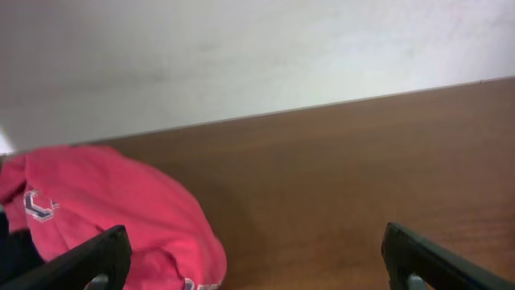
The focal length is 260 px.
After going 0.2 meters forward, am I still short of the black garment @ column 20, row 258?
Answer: No
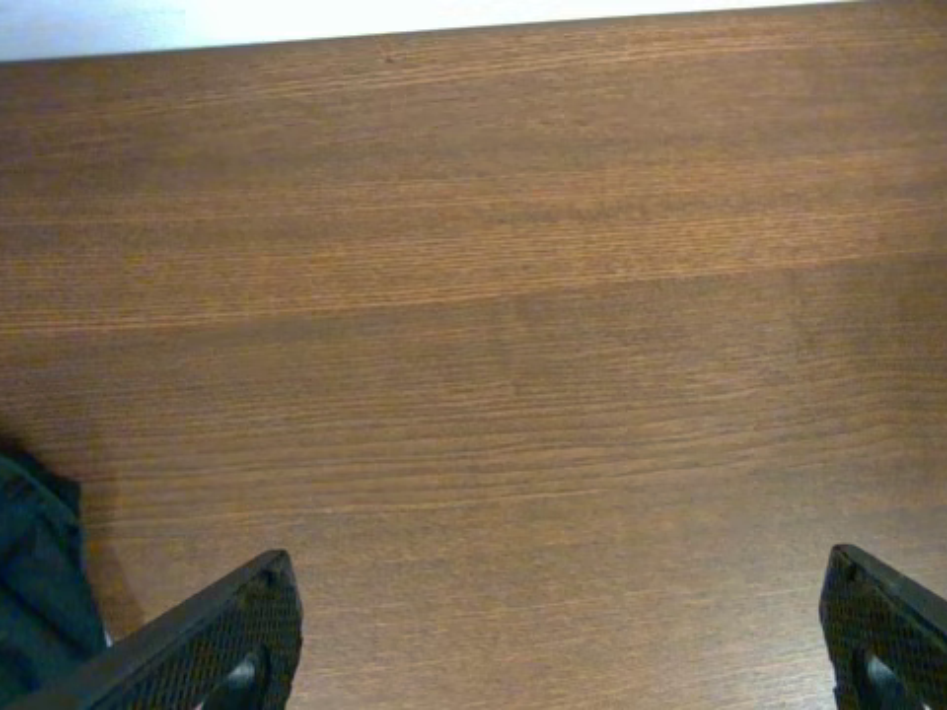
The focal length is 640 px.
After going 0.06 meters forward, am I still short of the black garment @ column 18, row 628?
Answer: Yes
